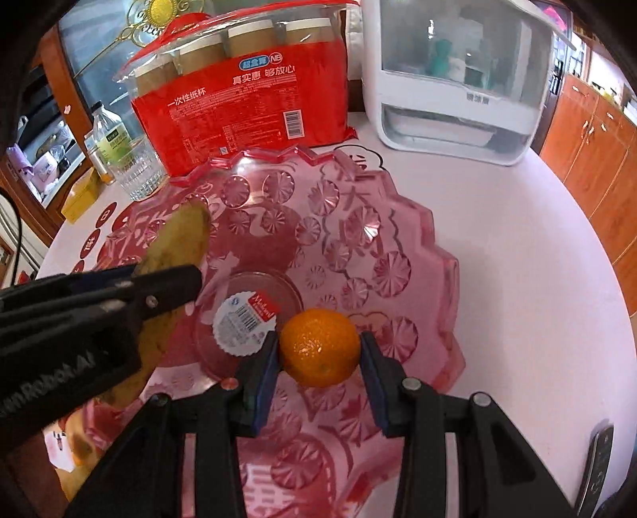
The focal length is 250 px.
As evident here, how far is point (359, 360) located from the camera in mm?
108

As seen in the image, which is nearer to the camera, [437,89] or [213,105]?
[437,89]

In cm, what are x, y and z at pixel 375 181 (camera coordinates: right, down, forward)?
(3.9, -6.5, 16.0)

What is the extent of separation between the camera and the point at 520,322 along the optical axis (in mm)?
156

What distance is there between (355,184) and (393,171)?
12.9 centimetres

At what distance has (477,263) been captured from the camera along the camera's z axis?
0.19 metres

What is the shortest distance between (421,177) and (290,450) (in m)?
0.30

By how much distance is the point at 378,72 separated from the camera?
0.20 meters

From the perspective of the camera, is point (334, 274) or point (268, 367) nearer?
point (268, 367)

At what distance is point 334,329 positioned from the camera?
0.11 meters

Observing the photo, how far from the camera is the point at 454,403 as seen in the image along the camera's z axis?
6.6 centimetres

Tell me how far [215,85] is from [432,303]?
0.31 meters

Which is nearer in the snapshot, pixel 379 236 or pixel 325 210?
pixel 379 236

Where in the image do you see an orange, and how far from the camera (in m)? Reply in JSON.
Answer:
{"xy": [319, 347], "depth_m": 0.102}

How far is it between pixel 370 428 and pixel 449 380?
1.64 inches

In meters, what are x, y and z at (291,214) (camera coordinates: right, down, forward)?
(-0.024, -0.051, 0.205)

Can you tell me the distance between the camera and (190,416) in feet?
0.20

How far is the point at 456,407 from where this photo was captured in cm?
6.5
